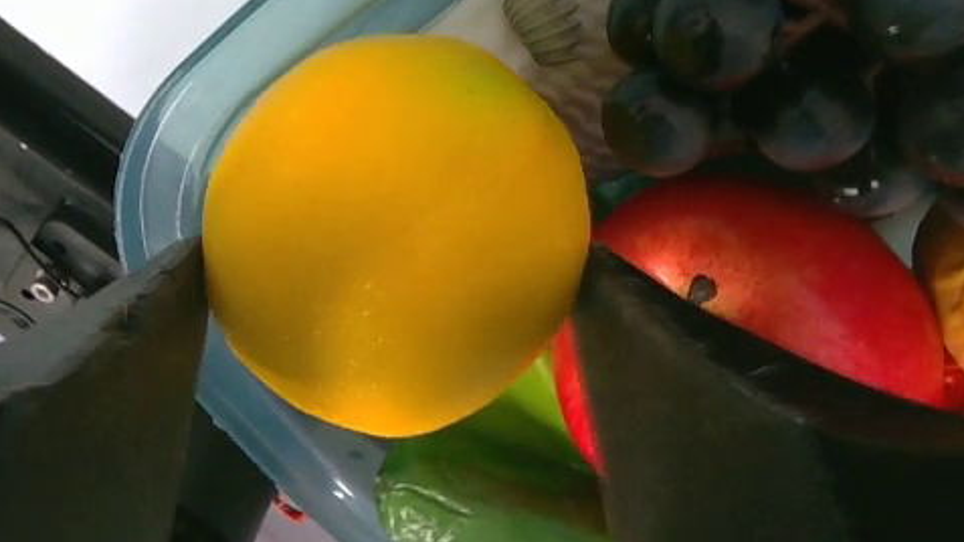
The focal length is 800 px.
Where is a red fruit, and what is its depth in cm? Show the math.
Pixel: (770, 288)
Edges: (638, 194), (943, 344)
Span in pixels = sqrt((943 - 638)**2 + (344 - 194)**2) = 340 px
Real span ~ 6.4 cm
Distance from the camera = focal length * real span / span in pixels = 800 * 6.4 / 340 = 15.1 cm
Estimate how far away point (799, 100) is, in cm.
12.0
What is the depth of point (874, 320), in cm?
14.5
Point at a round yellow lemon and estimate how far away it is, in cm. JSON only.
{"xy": [397, 227], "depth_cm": 11.7}
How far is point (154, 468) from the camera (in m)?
0.12
